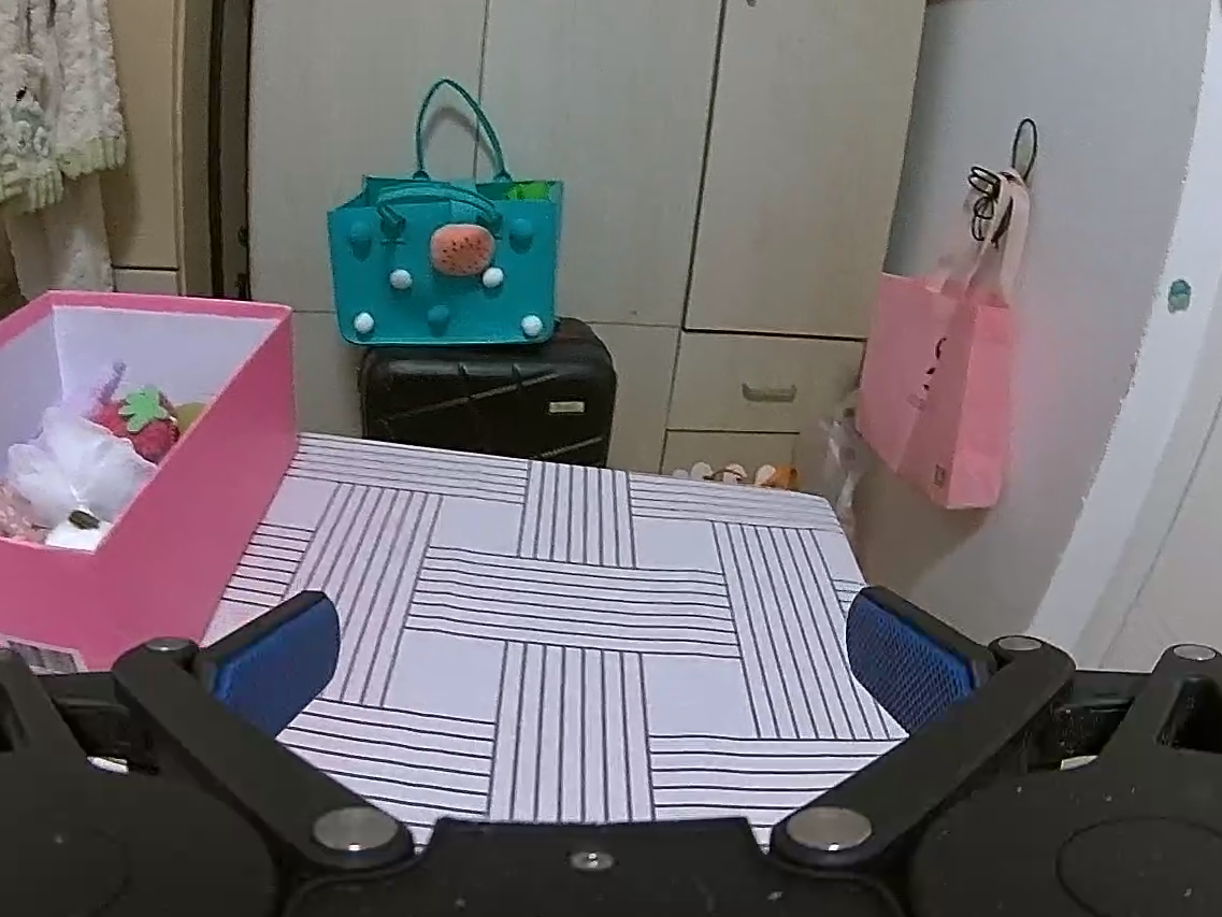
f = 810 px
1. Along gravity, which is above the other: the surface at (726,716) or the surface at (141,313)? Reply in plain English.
It's the surface at (141,313).
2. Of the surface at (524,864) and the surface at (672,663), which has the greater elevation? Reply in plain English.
The surface at (524,864) is higher.
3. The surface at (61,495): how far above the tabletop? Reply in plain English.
Its height is 58 mm.
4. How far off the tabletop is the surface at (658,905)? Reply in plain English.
Its height is 231 mm.
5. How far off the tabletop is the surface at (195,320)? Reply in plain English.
It's 96 mm up.
